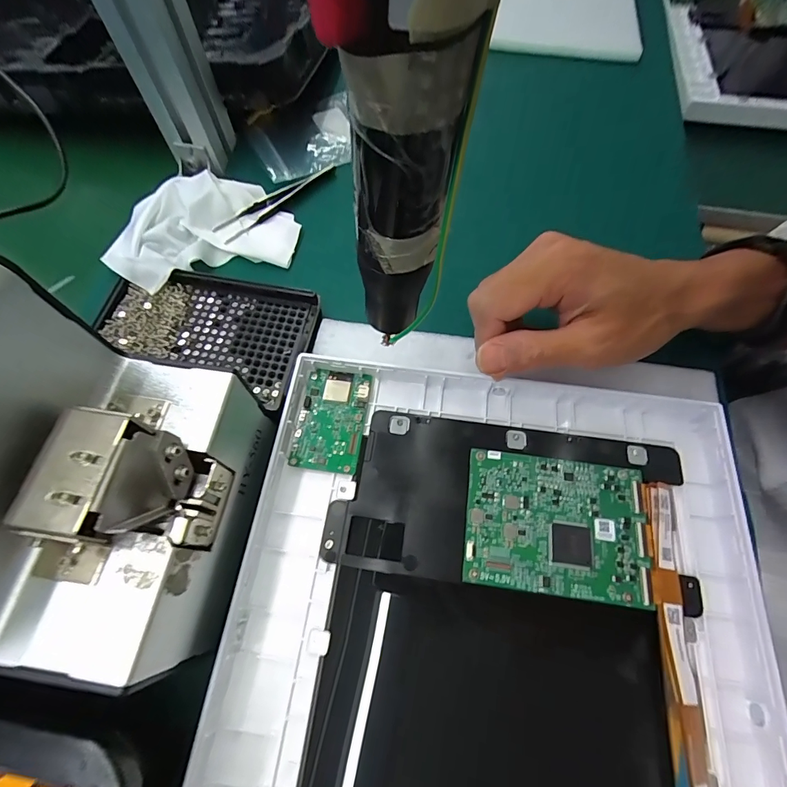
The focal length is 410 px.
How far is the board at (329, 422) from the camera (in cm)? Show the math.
Opposite edges: (340, 372), (320, 471)
Real size ≈ 6.1 cm
Size in pixels = sqrt((340 - 320)^2 + (471 - 372)^2) = 101 px
Depth = focal length * real size / size in pixels = 410 * 6.1 / 101 = 24.8 cm
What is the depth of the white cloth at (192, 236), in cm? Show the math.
Opposite edges: (101, 260), (300, 224)
Real size ≈ 15.6 cm
Size in pixels = sqrt((300 - 101)^2 + (260 - 224)^2) = 202 px
Depth = focal length * real size / size in pixels = 410 * 15.6 / 202 = 31.7 cm
